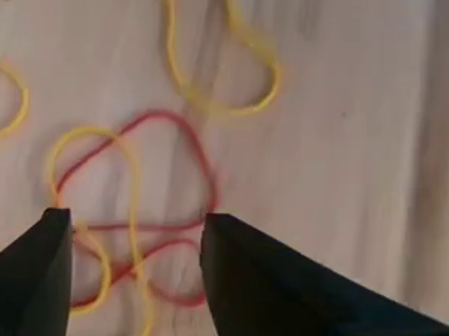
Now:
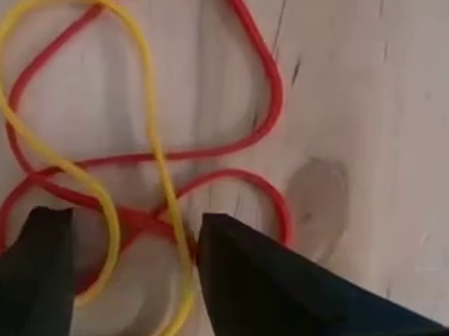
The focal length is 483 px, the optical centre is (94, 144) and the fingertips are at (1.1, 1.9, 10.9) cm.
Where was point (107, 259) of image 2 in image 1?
[101, 290]
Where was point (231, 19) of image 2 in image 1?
[193, 152]
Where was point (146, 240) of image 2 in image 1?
[126, 280]
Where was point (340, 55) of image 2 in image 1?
[256, 179]
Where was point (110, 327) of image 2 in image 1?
[98, 335]
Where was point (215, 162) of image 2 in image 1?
[177, 234]
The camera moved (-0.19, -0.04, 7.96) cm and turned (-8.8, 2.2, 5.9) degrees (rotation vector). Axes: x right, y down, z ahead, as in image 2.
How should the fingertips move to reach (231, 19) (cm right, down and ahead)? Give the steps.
Same point in image 1: (193, 152)
Lens distortion: small
Corrected for the turn = (193, 152) rotated by (8.8, -2.2, -5.9) degrees = (171, 68)
Disparity in x = 171 - 231 = -60 px
Pixels from centre = 171 - 94 = 77 px
Depth = (focal length * move right - pixels from centre * move ahead) / disparity = (483 * (-0.19) - 77 * 7.96) / (-60) = (-91.77 - 612.92) / (-60) = -704.69 / (-60) = 11.7 cm
Right of the camera = (x - centre x) * depth / focal length = (231 - 94) * 11.7 / 483 = 3.3 cm
Down from the camera = (y - centre y) * depth / focal length = (19 - 144) * 11.7 / 483 = -3.0 cm
Offset = (right, down, depth) - fingertips = (3.3, -3.0, 11.7) - (1.1, 1.9, 10.9) = (2.2, -4.9, 0.8) cm
Between the fingers? no
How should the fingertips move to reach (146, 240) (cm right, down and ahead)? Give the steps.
Same point in image 1: (126, 280)
Lens distortion: small
Corrected for the turn = (126, 280) rotated by (8.8, -2.2, -5.9) degrees = (116, 200)
Disparity in y = 200 - 240 = -40 px
Pixels from centre = 200 - 144 = 56 px
Depth = (focal length * move down - pixels from centre * move ahead) / disparity = (483 * (-0.04) - 56 * 7.96) / (-40) = (-19.32 - 445.76) / (-40) = -465.08 / (-40) = 11.6 cm
Right of the camera = (x - centre x) * depth / focal length = (146 - 94) * 11.6 / 483 = 1.2 cm
Down from the camera = (y - centre y) * depth / focal length = (240 - 144) * 11.6 / 483 = 2.3 cm
Offset = (right, down, depth) - fingertips = (1.2, 2.3, 11.6) - (1.1, 1.9, 10.9) = (0.1, 0.4, 0.7) cm
Between the fingers? yes
